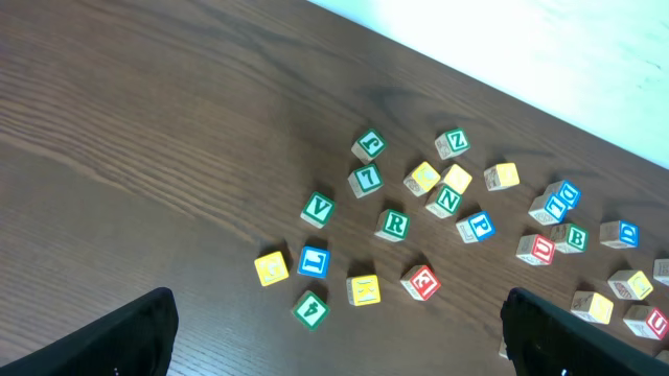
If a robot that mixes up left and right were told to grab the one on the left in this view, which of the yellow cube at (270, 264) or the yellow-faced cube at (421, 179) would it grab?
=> the yellow-faced cube
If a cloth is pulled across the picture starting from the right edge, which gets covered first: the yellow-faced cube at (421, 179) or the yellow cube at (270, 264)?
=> the yellow-faced cube
